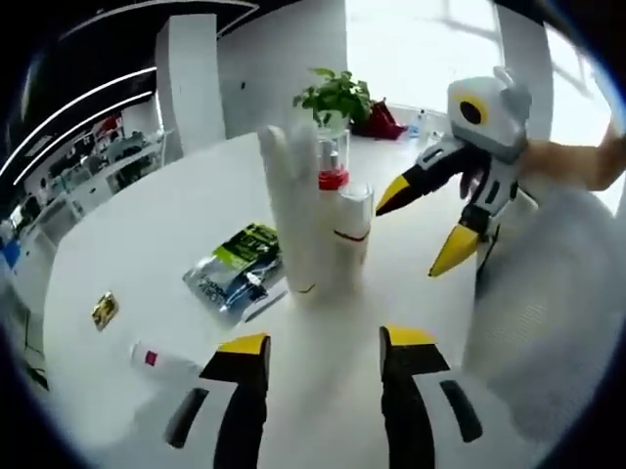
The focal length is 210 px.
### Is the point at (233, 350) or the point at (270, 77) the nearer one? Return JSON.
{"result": "point at (233, 350)"}

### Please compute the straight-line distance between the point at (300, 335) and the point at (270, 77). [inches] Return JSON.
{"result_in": 123.6}

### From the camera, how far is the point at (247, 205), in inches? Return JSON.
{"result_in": 15.7}

